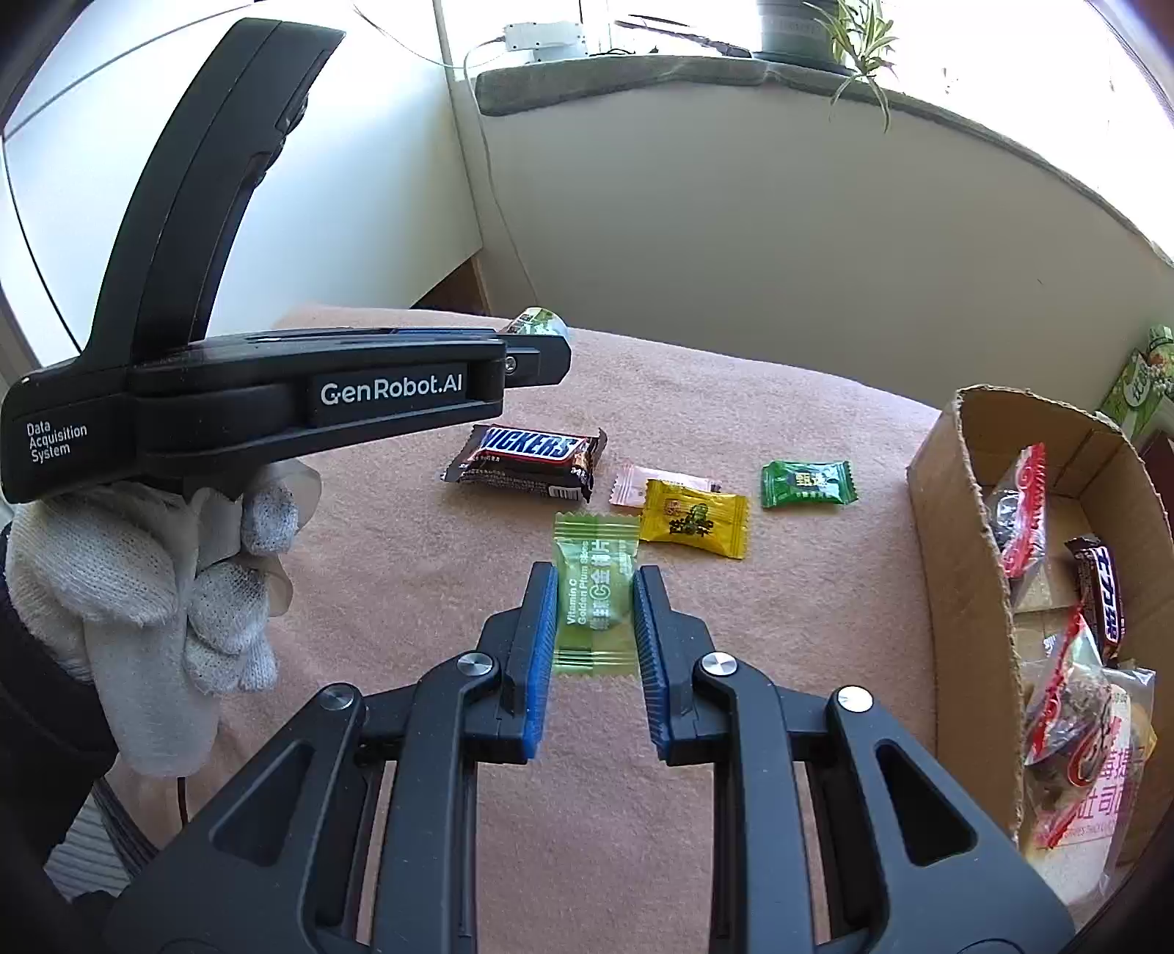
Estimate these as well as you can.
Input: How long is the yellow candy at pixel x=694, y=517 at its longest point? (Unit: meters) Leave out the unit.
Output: 0.047
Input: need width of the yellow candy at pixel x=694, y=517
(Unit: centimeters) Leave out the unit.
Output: 2.4
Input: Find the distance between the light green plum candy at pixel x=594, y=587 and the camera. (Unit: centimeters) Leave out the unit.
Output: 11.6
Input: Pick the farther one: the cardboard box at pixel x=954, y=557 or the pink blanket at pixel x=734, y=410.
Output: pink blanket
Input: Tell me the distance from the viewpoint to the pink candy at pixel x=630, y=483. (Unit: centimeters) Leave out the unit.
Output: 20.9
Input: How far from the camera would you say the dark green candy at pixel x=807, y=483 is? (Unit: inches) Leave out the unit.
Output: 7.6
